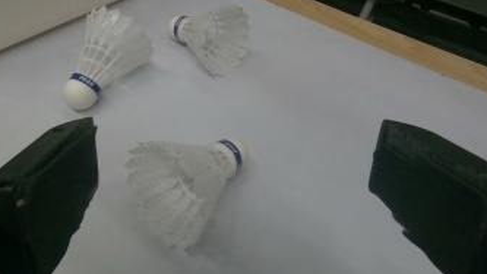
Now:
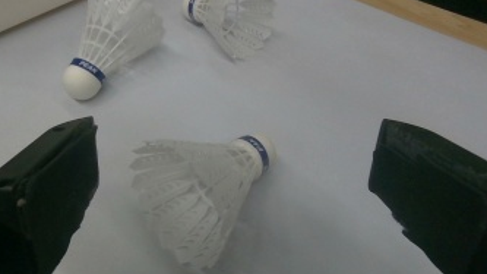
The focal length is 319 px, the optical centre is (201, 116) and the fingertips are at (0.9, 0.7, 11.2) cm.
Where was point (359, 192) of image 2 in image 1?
[329, 190]
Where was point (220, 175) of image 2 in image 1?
[200, 170]
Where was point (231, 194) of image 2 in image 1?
[209, 187]
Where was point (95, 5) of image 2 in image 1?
[93, 27]
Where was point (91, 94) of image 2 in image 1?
[88, 105]
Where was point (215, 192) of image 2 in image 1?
[196, 184]
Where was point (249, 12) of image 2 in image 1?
[227, 34]
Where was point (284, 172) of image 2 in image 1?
[255, 171]
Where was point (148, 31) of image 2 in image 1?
[139, 50]
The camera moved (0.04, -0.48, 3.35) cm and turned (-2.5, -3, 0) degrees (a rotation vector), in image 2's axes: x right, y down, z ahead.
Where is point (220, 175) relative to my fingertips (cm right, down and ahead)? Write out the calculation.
In image 1: (200, 170)
Lens distortion: small
With the camera's turn undone = (200, 170) rotated by (2.5, 3, 0) degrees = (217, 156)
Shift in y = 156 - 175 = -19 px
Pixels from centre = 156 - 116 = 40 px
Depth = (focal length × move down - pixels from centre × move ahead) / shift = (319 × (-0.48) - 40 × 3.35) / (-19) = (-153.12 - 134) / (-19) = -287.12 / (-19) = 15.1 cm
Right of the camera = (x - centre x) × depth / focal length = (220 - 201) × 15.1 / 319 = 0.9 cm
Down from the camera = (y - centre y) × depth / focal length = (175 - 116) × 15.1 / 319 = 2.8 cm
Offset = (right, down, depth) - fingertips = (0.9, 2.8, 15.1) - (0.9, 0.7, 11.2) = (0.0, 2.1, 3.9) cm
Between the fingers? no
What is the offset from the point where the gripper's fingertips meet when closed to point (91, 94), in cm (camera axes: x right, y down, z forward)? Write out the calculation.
In image 1: (88, 105)
Lens distortion: small
With the camera's turn undone = (88, 105) rotated by (2.5, 3, 0) degrees = (106, 91)
Shift in x = 106 - 91 = 15 px
Pixels from centre = 106 - 201 = -95 px
Depth = (focal length × move right - pixels from centre × move ahead) / shift = (319 × 0.04 - (-95) × 3.35) / 15 = (12.76 - (-318.25)) / 15 = 331.01 / 15 = 22.1 cm
Right of the camera = (x - centre x) × depth / focal length = (91 - 201) × 22.1 / 319 = -7.6 cm
Down from the camera = (y - centre y) × depth / focal length = (94 - 116) × 22.1 / 319 = -1.5 cm
Offset = (right, down, depth) - fingertips = (-7.6, -1.5, 22.1) - (0.9, 0.7, 11.2) = (-8.5, -2.2, 10.9) cm
Between the fingers? no
